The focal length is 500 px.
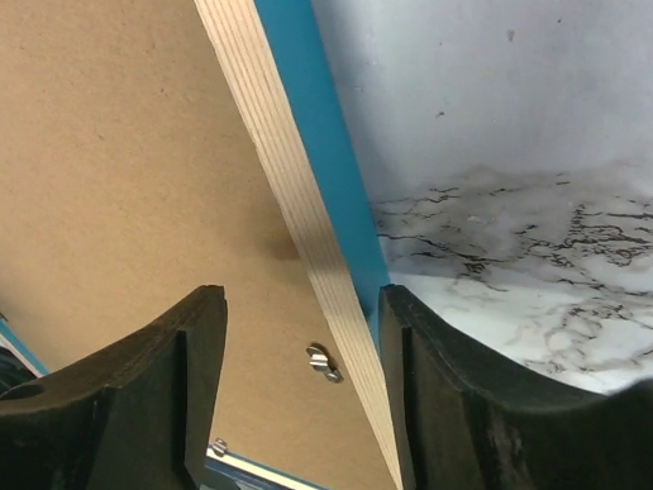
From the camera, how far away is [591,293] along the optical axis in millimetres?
133

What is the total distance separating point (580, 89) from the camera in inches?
3.92

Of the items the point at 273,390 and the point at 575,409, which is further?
the point at 273,390

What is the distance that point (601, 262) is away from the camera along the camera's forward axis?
12.5cm

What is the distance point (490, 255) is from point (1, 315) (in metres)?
0.36

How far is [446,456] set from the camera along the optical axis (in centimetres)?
7.6

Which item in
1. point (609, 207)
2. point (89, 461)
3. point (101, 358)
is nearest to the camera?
point (89, 461)

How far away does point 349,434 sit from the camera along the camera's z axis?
226mm

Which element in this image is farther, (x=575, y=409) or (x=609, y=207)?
(x=609, y=207)

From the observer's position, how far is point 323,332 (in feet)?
0.60

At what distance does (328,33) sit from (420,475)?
0.10m

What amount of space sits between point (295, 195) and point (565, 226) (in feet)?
0.22

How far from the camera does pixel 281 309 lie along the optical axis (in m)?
0.19

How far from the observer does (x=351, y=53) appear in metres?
0.12

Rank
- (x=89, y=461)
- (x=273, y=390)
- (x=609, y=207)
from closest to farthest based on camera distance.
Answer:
(x=89, y=461)
(x=609, y=207)
(x=273, y=390)

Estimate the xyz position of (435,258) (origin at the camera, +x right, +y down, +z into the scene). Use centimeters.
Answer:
(3.3, 0.4, 14.9)

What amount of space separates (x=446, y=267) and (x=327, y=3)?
0.08m

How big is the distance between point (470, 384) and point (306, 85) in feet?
0.24

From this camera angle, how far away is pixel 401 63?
4.41 inches

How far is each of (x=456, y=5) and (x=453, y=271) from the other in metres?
0.08

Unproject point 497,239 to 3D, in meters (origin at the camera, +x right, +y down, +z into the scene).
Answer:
(0.046, -0.001, 0.134)

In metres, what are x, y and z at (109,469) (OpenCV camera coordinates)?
(-0.030, 0.031, 0.069)

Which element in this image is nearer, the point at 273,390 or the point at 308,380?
the point at 308,380
